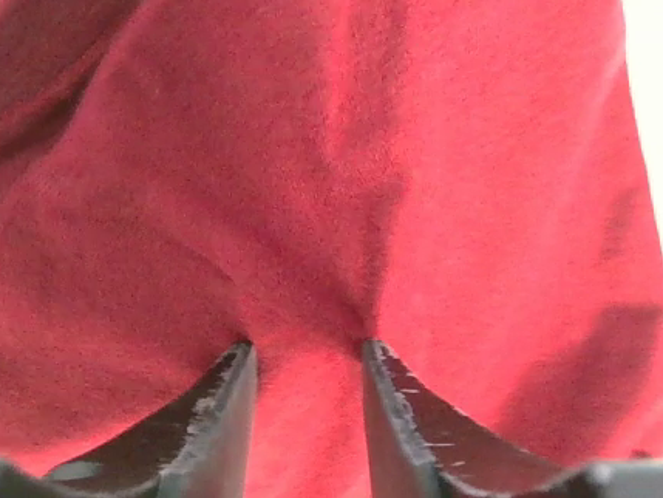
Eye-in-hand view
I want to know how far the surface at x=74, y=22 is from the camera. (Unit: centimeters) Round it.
It's roughly 11 cm from the lens.
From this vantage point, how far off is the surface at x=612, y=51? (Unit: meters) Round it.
The surface at x=612, y=51 sits about 0.14 m away.
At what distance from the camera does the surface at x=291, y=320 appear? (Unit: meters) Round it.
Looks like 0.15 m.
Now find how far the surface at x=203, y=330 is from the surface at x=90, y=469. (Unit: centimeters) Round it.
Around 7 cm, point to point.
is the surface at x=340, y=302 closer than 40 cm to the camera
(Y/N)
Y
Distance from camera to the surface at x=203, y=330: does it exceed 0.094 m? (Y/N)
Y
